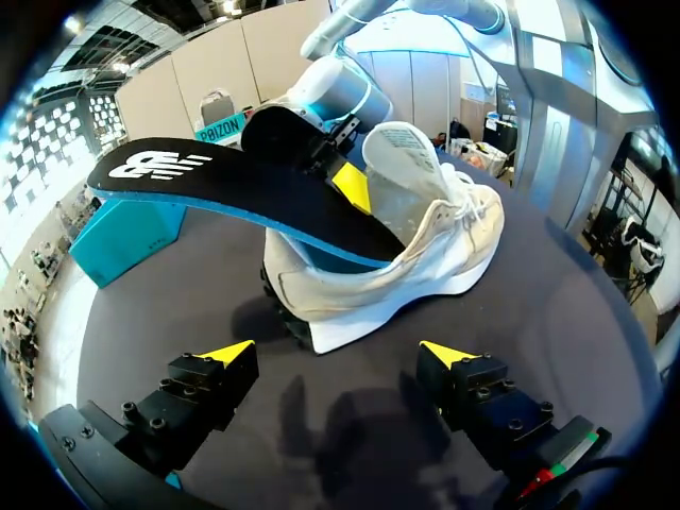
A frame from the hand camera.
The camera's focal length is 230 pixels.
(1) How far away from the viewer does the spot at <425, 94> sit, in inches? Format: JSON
Solution: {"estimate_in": 74.2}
(2) Which of the spot at <289, 298> and the spot at <199, 100> is at the front, depth-wise? Format: JSON
Solution: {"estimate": "spot at <289, 298>"}
(3) Say whether the spot at <276, 364> is located less than 5 inches from the camera that shot this. Format: JSON
Solution: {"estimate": false}
(4) So how far away from us is the spot at <300, 118> in this picture, in inches? Format: JSON
Solution: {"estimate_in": 7.6}
(5) Find the real distance, not the image one, between the spot at <401, 165> and the spot at <375, 159>. Answer in inches. Format: JSON
Solution: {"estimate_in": 0.9}
(6) The spot at <401, 165> — depth, in inches? Format: JSON
Solution: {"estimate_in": 6.8}
(7) depth from camera for the spot at <375, 159>
Answer in inches. Format: JSON
Solution: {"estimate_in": 7.0}
